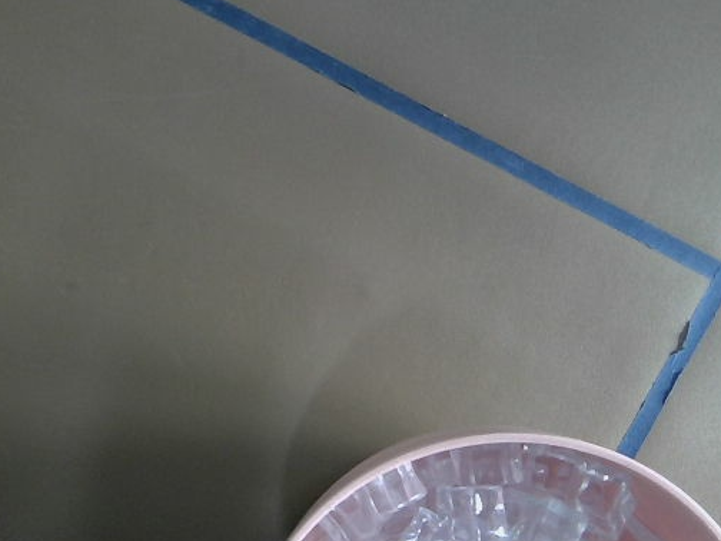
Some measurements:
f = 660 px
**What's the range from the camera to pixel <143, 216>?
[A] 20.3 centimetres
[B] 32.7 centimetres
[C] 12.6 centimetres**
[B]

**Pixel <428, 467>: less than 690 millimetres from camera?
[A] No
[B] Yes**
[B]

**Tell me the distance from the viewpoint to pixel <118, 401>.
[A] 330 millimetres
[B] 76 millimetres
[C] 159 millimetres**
[A]

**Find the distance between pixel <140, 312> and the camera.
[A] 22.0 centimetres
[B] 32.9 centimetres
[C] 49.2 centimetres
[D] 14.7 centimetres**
[B]

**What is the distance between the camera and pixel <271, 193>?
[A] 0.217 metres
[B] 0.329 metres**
[B]

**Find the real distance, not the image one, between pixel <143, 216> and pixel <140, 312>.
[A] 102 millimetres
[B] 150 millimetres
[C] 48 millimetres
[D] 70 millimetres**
[C]

